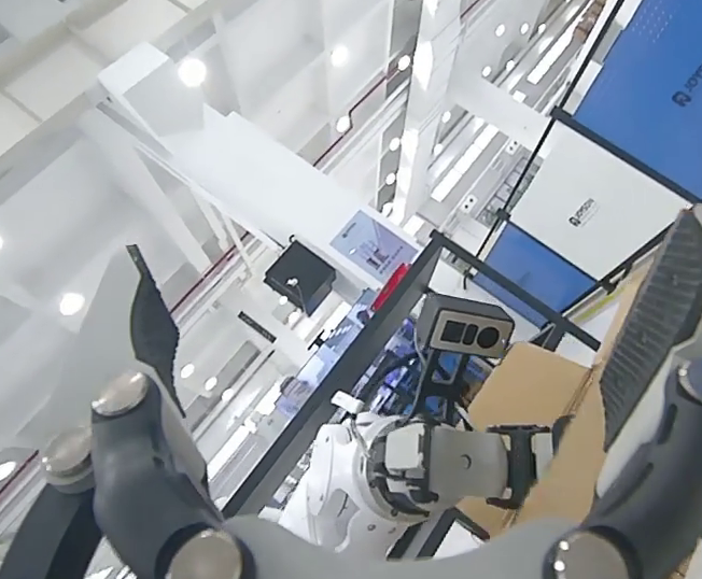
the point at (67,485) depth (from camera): 87 millimetres
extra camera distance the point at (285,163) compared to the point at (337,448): 4022 millimetres
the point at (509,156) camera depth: 6755 millimetres
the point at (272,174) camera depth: 4490 millimetres
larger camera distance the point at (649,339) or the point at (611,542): the point at (649,339)
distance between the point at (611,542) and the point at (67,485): 76 millimetres
